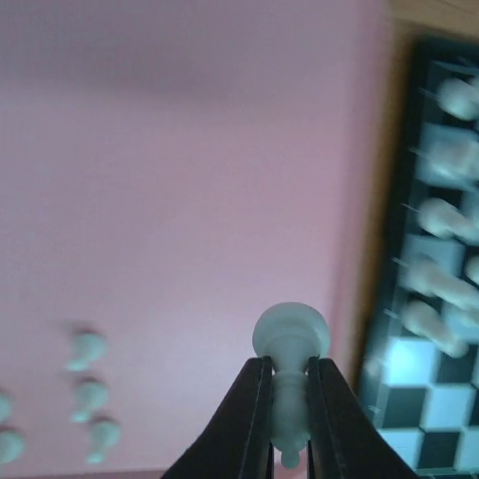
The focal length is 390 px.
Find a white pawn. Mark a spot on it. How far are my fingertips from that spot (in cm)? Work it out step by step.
Where the fingertips would meet: at (291, 381), depth ≈ 9.5 cm
White pawn: at (92, 393), depth ≈ 22.1 cm
Ahead = object depth - fingertip depth = 22.1 - 9.5 = 12.6 cm
Right of the fingertips ≈ -11.2 cm
Down from the fingertips ≈ 5.3 cm
Total distance = √(ahead² + right² + down²) = √(12.6² + (-11.2)² + 5.3²) = 17.7 cm
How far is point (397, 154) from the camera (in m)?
0.22
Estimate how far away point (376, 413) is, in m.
0.25
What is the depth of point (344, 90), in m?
0.22
